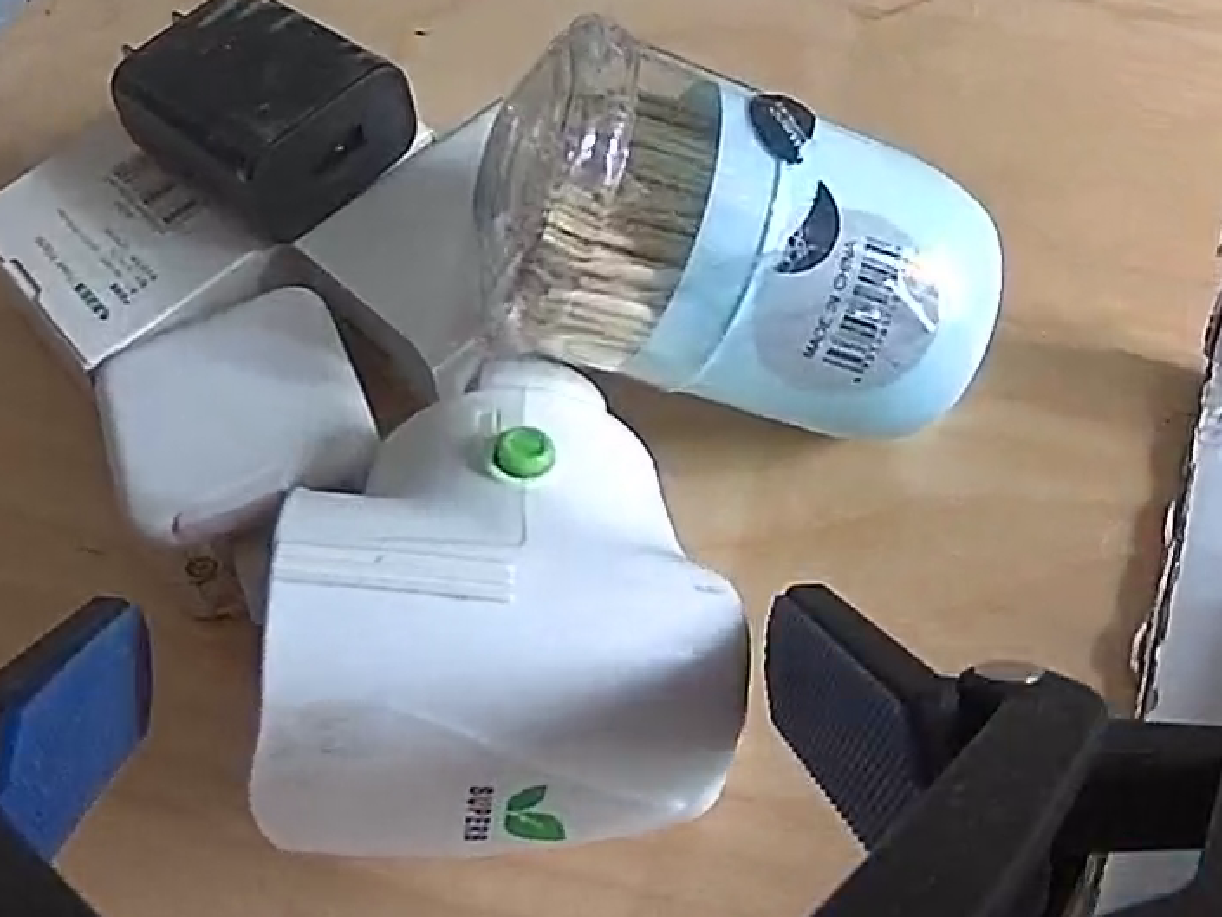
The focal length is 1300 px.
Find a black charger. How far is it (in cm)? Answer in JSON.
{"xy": [262, 108], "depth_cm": 21.1}
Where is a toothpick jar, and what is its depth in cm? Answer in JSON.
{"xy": [727, 245], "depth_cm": 16.5}
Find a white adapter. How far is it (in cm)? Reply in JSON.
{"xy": [233, 418], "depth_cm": 19.2}
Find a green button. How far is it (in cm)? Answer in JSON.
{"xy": [526, 451], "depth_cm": 15.6}
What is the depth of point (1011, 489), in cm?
18.8
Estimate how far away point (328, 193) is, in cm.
21.8
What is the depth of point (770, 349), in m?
0.171
